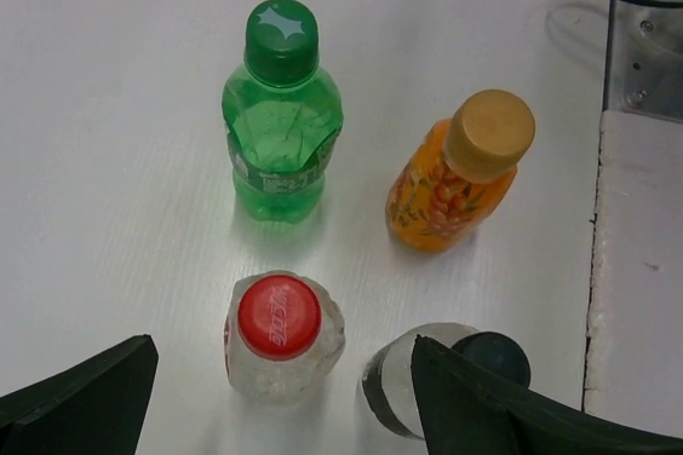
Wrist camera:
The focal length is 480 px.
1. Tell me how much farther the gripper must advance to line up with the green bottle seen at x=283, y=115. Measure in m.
0.128 m
